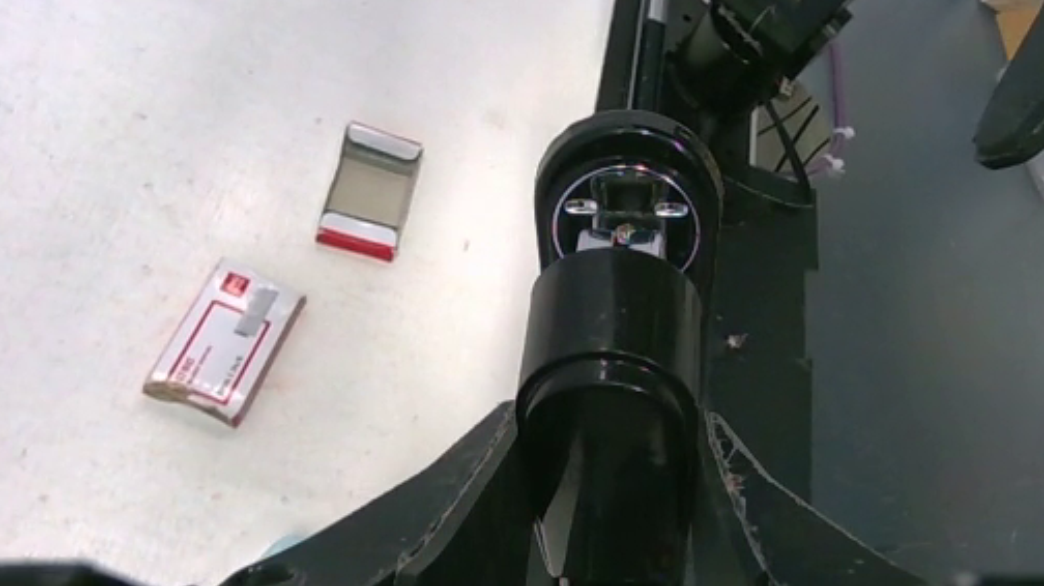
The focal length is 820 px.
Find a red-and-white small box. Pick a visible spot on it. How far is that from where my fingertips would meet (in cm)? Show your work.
Where the fingertips would meet: at (610, 428), depth ~ 14.9 cm
Red-and-white small box: at (212, 367), depth ~ 35.1 cm
Ahead = object depth - fingertip depth = 35.1 - 14.9 = 20.2 cm
Right of the fingertips ~ -17.9 cm
Down from the fingertips ~ -0.3 cm
Total distance = sqrt(ahead**2 + right**2 + down**2) = sqrt(20.2**2 + (-17.9)**2 + (-0.3)**2) = 27.0 cm
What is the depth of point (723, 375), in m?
0.472
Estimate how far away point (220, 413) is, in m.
0.346
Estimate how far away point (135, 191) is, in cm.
37.4
